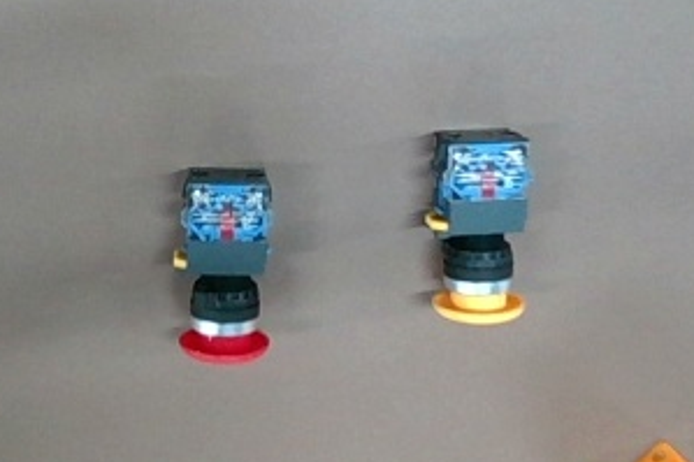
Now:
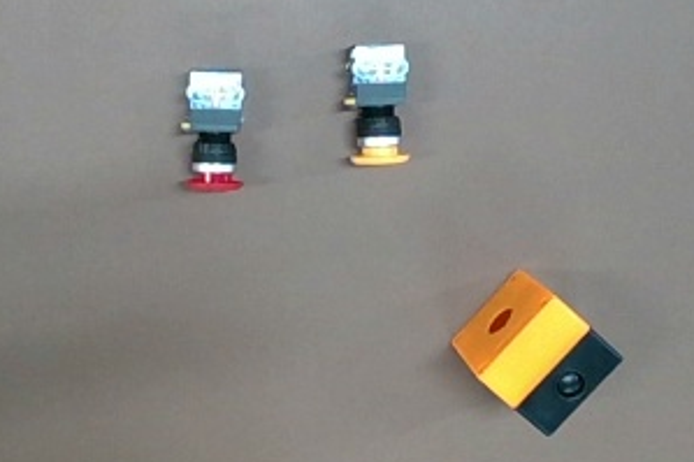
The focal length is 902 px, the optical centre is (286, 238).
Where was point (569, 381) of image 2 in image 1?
out of view
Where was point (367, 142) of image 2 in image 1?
[461, 287]
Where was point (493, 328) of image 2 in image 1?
out of view
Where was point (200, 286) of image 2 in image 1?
out of view
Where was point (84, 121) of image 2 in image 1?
[22, 244]
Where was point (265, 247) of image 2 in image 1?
[299, 417]
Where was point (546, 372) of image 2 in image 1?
out of view
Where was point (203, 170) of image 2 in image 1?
[206, 329]
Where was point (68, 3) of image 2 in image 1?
out of view
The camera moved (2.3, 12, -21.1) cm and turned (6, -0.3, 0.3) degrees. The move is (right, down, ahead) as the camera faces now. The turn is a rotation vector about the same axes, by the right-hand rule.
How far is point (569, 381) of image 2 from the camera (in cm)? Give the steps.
Same point in image 1: out of view, so can't triangulate
Depth by eye ≈ 57.1 cm
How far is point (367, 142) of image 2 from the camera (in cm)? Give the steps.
Same point in image 1: (461, 287)
Lens distortion: small
Without the rotation = (461, 287) rotated by (-6, 0.3, -0.3) degrees = (468, 382)
Shift in y = 382 − 142 = 240 px
Pixels from centre = 382 − 238 = 144 px
Depth = (focal length × move down − pixels from centre × move ahead) ÷ shift = (902 × 12 − 144 × (-21.1)) ÷ 240 = (10824 − (-3038.4)) ÷ 240 = 13862.4 ÷ 240 = 57.8 cm
